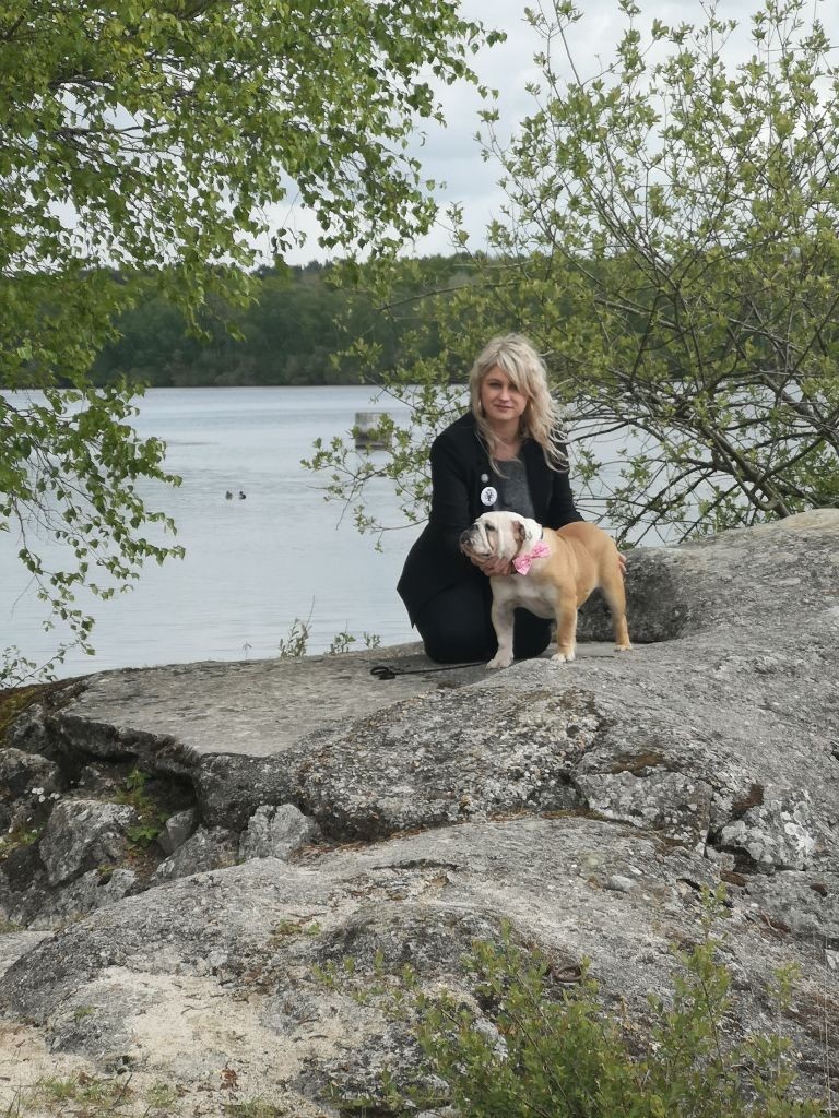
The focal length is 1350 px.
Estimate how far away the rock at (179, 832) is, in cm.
606.6
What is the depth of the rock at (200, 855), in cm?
575.0
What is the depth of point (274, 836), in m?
5.578
